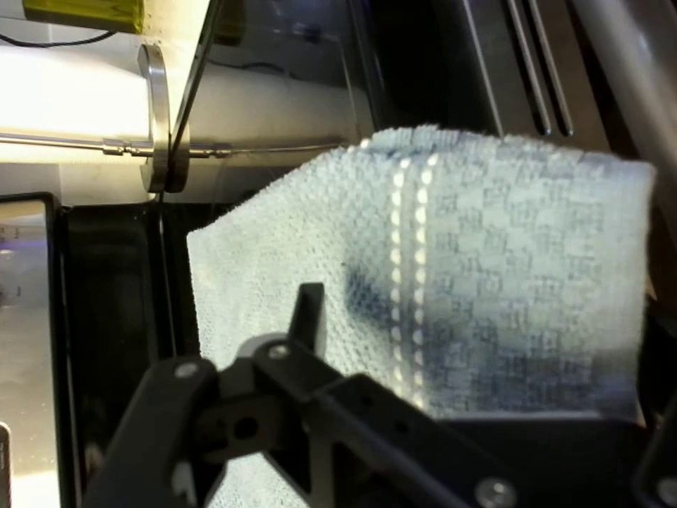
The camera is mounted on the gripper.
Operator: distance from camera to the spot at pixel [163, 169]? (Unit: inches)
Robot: 22.8 inches
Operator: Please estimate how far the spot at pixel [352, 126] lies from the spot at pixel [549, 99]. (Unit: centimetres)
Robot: 8.8 centimetres
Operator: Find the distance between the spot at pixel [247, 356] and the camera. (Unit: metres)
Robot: 0.122 metres
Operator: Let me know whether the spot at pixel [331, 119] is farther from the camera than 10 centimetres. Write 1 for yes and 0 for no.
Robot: 1
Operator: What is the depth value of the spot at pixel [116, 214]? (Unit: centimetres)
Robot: 71.1 centimetres
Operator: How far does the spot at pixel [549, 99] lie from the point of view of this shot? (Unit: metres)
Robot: 0.214 metres
